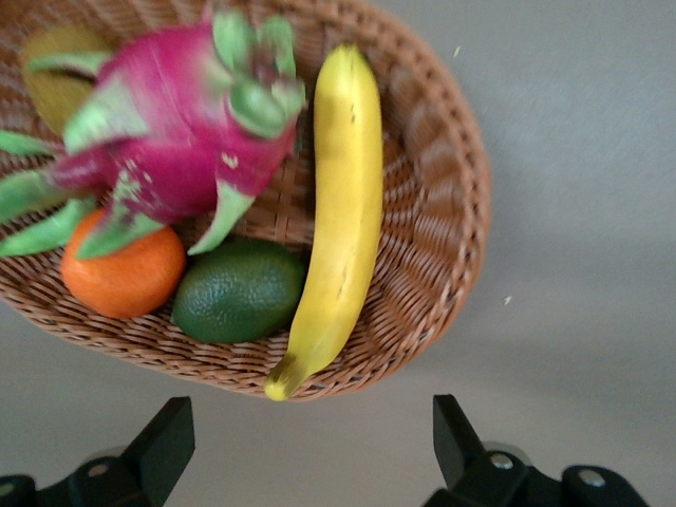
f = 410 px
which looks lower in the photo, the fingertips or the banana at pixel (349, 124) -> the fingertips
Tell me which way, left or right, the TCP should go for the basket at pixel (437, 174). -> right
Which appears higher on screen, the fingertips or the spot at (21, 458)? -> the fingertips
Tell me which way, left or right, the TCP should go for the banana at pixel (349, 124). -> right
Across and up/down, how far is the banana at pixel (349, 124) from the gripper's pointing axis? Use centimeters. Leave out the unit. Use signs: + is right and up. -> 1.6, 12.3
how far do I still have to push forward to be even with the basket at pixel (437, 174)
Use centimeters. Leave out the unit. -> 9.1
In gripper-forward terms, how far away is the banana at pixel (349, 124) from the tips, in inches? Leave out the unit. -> 2.9
